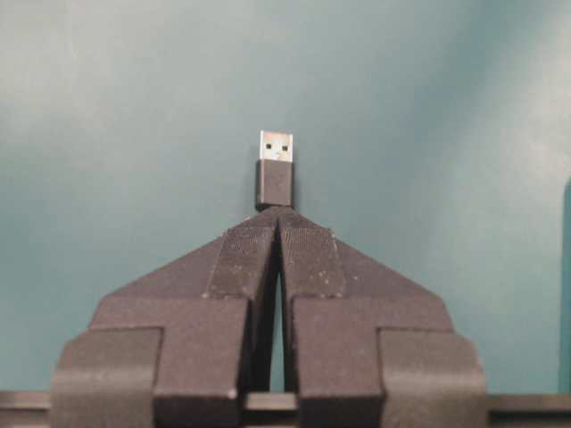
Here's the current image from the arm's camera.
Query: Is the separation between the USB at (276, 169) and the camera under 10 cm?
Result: No.
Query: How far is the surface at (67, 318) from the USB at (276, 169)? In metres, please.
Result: 0.076 m.
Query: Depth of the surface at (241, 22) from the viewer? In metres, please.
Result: 0.203 m.
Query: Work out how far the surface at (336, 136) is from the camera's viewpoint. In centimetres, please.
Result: 19.9 cm.
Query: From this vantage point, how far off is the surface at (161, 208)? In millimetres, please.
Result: 183 mm.
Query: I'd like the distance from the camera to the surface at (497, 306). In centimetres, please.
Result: 17.9 cm.
